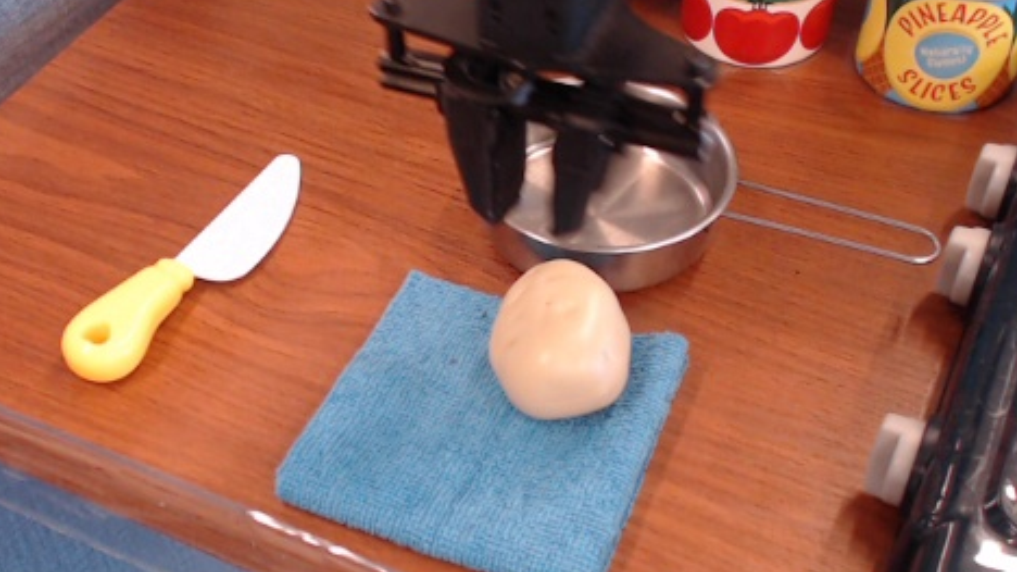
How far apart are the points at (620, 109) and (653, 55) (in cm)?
2.0
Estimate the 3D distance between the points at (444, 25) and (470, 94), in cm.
2.1
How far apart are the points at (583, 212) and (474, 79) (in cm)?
5.2
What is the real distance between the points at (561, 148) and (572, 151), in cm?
0.3
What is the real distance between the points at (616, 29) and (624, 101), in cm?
2.1
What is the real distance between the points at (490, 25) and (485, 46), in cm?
0.8
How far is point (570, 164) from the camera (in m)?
0.385
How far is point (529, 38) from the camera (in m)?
0.363
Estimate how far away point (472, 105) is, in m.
0.384
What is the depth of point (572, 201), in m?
0.396
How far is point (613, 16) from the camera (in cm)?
37.9
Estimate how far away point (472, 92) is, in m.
0.382
